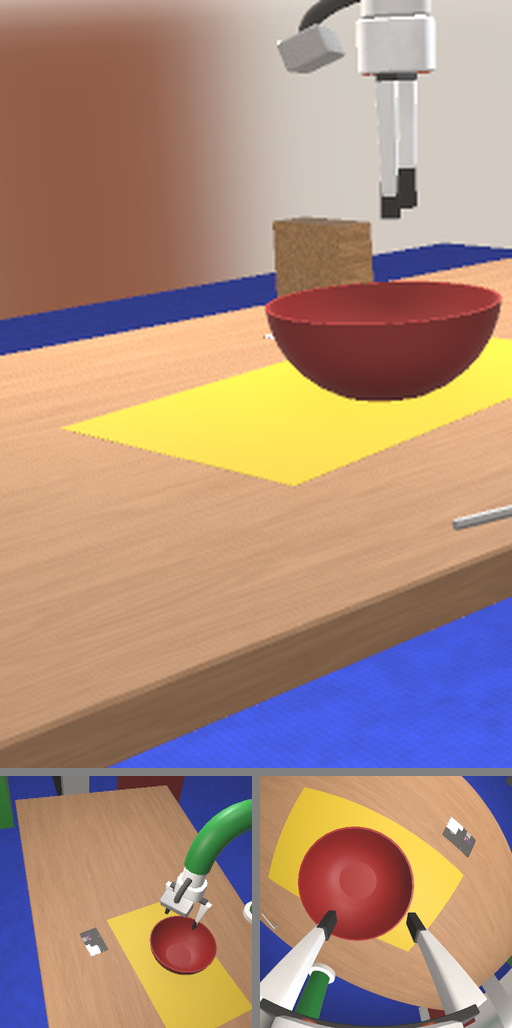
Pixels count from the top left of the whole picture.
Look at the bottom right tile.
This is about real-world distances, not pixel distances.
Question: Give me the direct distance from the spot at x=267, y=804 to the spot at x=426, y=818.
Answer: roughly 38.8 centimetres

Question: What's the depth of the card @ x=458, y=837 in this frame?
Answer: roughly 22.9 centimetres

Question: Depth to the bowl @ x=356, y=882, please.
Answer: roughly 24.4 centimetres

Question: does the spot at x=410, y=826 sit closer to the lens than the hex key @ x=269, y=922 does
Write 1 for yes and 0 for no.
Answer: 1

